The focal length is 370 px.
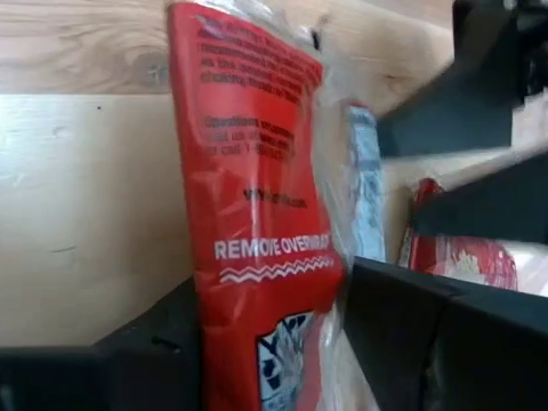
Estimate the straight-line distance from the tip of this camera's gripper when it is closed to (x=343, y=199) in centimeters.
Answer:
2.9

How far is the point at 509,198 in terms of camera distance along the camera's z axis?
104 millimetres

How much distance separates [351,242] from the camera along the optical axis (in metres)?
0.113

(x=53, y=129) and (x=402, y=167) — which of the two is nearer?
(x=53, y=129)

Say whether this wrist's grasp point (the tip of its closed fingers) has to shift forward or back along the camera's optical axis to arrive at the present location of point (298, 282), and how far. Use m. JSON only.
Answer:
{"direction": "back", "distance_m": 0.031}

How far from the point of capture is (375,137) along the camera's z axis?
0.466ft

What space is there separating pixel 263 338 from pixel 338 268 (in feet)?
0.096

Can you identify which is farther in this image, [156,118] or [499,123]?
[499,123]

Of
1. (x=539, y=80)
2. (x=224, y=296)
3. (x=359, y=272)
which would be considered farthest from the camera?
(x=539, y=80)

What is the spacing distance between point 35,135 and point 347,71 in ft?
0.409

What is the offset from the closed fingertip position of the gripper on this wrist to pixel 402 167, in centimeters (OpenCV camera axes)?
(6.1, -3.9, 7.7)

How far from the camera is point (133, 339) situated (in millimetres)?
59

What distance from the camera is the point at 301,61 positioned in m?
0.092

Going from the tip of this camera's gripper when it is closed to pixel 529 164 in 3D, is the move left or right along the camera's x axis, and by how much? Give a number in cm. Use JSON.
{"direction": "right", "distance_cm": 6.6}

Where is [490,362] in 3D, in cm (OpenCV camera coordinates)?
(2.6, 1.9, 4.6)

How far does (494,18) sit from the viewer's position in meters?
0.151

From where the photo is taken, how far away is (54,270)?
0.262ft

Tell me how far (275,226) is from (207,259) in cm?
1.6

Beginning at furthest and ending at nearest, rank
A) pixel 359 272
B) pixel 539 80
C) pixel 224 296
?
pixel 539 80 → pixel 359 272 → pixel 224 296

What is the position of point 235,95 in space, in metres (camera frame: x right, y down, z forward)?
(-0.007, -0.021, 0.069)

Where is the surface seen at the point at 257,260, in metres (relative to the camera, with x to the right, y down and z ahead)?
(-0.003, 0.010, 0.070)

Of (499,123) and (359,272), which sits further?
(499,123)

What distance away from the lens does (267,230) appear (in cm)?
7.2

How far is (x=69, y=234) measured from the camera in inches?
3.25

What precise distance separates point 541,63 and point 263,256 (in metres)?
0.143
